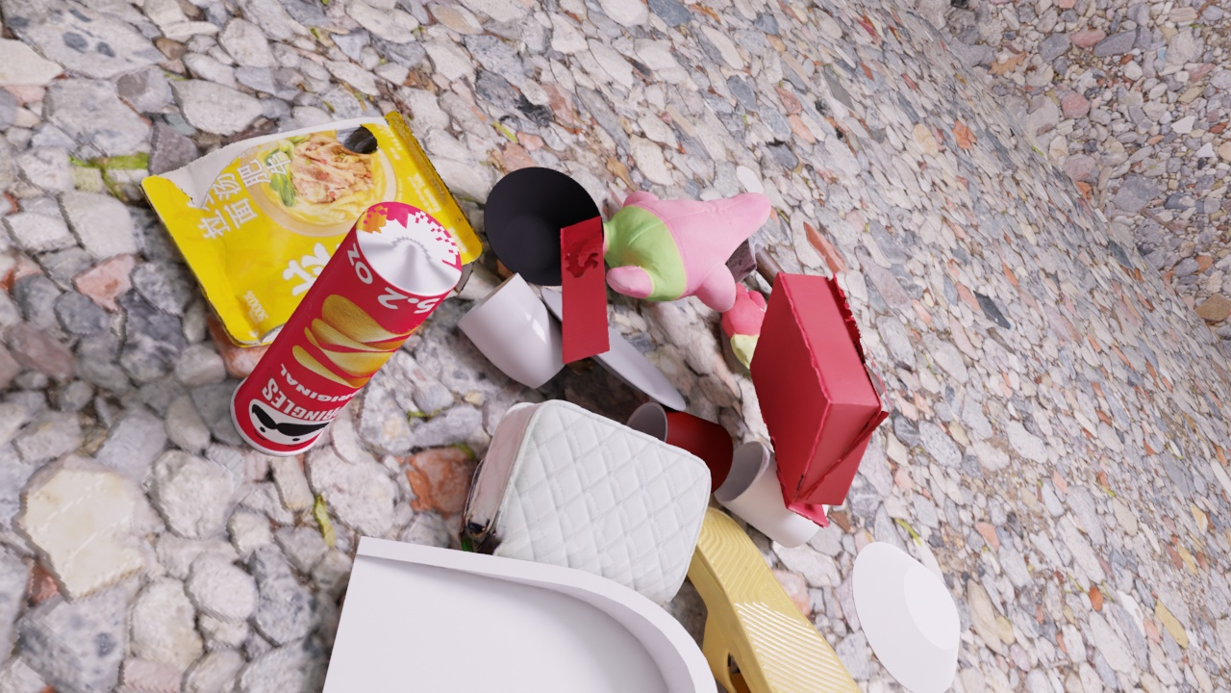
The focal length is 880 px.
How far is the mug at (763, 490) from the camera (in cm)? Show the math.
Edge pixels: (733, 449), (817, 533)
Actual size ≈ 12.3 cm
Apparent size = √((817 - 733)² + (533 - 449)²) = 119 px
Depth = focal length × actual size / apparent size = 880 × 12.3 / 119 = 91.0 cm
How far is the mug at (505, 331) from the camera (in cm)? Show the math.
Edge pixels: (486, 296), (556, 374)
Actual size ≈ 9.7 cm
Apparent size = √((556 - 486)² + (374 - 296)²) = 105 px
Depth = focal length × actual size / apparent size = 880 × 9.7 / 105 = 81.3 cm
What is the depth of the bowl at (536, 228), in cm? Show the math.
Edge pixels: (565, 174), (510, 270)
Actual size ≈ 11.1 cm
Apparent size = √((565 - 510)² + (270 - 174)²) = 111 px
Depth = focal length × actual size / apparent size = 880 × 11.1 / 111 = 88.0 cm
